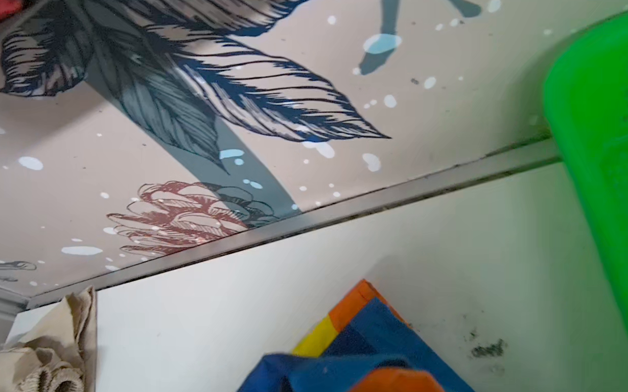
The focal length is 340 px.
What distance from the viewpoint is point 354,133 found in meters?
0.364

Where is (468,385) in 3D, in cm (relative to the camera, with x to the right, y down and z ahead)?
(12.0, 13.8, 27.4)

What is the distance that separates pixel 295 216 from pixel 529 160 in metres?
0.270

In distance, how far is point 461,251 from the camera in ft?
1.060

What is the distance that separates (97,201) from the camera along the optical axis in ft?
1.478

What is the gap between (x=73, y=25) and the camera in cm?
27.0

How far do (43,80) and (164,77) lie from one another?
11.2 cm

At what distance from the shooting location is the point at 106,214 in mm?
472

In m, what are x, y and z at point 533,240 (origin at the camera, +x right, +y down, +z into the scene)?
(0.188, 0.035, 0.300)

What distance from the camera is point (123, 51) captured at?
288mm

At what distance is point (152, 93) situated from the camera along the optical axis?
32.2 cm

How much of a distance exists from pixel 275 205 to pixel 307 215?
4.5 centimetres

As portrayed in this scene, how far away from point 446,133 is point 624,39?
0.148 meters

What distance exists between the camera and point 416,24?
275 millimetres

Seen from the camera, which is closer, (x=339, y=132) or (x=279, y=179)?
(x=339, y=132)

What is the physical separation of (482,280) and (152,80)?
34.0 centimetres

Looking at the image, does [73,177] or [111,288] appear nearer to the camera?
[73,177]

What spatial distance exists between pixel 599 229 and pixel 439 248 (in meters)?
0.146

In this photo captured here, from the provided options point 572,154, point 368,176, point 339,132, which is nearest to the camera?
point 572,154

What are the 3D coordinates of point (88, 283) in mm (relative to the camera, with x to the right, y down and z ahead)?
(-402, 145, 604)

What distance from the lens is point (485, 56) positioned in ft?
0.976

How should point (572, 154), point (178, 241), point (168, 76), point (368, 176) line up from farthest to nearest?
point (178, 241), point (368, 176), point (168, 76), point (572, 154)

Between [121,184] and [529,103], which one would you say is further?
[121,184]
